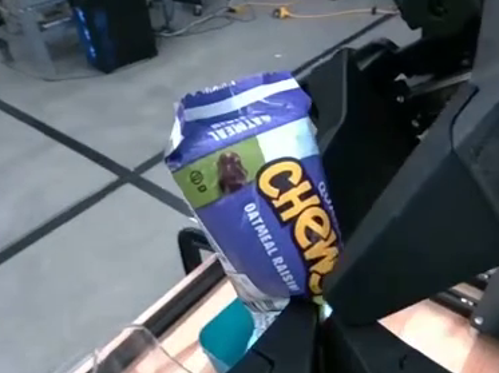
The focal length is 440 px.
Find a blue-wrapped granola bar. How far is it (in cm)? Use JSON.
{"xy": [254, 183], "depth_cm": 9.5}
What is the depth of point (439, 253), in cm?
8.4
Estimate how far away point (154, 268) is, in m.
1.776
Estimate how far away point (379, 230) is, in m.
0.082
